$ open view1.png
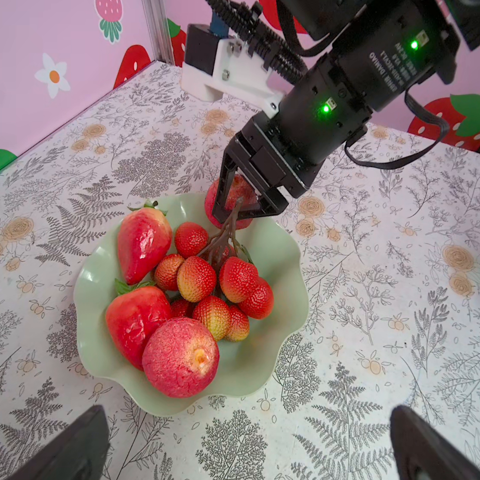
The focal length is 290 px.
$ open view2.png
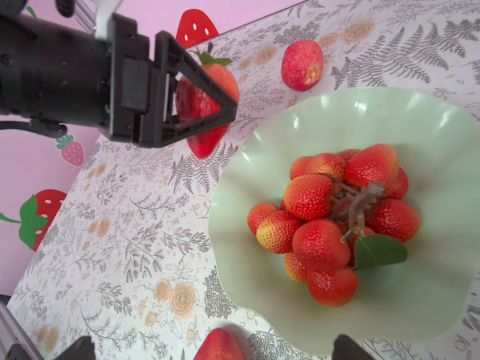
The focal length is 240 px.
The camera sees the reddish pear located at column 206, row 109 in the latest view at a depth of 17.6 centimetres.
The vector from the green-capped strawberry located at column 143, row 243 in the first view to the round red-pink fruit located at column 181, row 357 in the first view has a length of 12.4 centimetres.
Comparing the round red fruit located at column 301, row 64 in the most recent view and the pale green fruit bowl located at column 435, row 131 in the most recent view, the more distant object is the round red fruit.
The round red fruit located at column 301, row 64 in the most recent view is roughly 5.4 centimetres across.
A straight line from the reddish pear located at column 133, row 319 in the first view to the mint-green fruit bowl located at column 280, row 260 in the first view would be 15.4 centimetres long.
